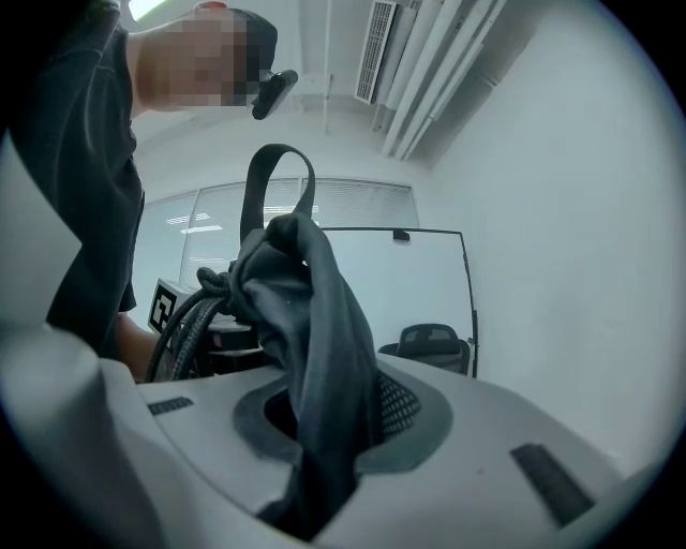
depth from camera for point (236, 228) 1.25 metres
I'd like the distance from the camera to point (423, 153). 1.60 metres
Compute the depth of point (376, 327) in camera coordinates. 0.91 metres
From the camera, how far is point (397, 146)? 1.42 metres
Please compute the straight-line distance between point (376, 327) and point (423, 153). 2.07 metres
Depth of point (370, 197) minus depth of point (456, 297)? 0.48 metres
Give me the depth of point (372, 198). 1.45 metres
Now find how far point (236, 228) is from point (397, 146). 1.81 metres
